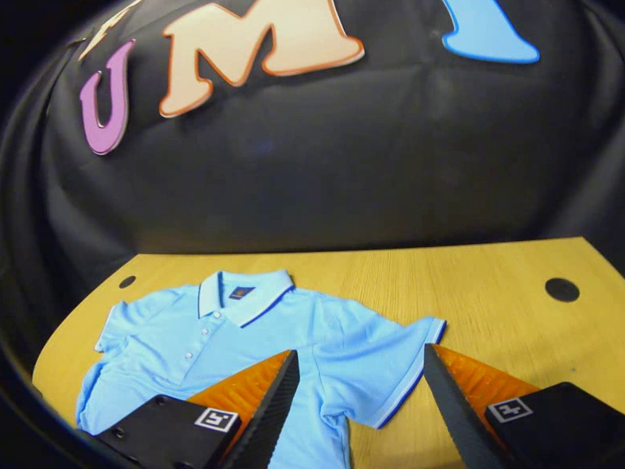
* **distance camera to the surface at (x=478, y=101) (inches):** 10.6
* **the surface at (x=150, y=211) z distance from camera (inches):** 19.8
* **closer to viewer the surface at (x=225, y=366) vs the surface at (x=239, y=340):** surface at (x=225, y=366)
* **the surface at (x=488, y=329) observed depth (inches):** 8.4
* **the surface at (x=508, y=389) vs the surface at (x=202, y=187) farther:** surface at (x=202, y=187)
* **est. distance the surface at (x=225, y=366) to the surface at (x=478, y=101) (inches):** 20.7
